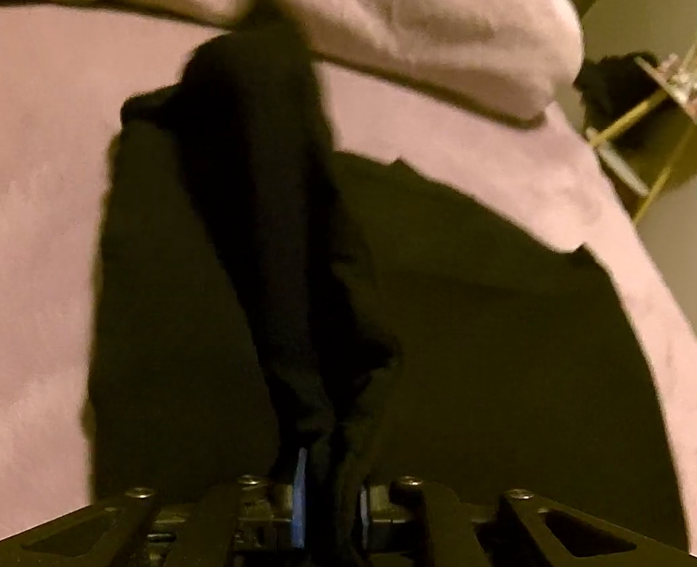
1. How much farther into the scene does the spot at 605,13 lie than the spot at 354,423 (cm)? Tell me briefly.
Close to 226 cm.
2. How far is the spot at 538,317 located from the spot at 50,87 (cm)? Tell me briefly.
Best guess: 33 cm.
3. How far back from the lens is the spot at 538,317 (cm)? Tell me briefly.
It's about 30 cm away.
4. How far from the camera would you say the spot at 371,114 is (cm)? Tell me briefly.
Close to 41 cm.
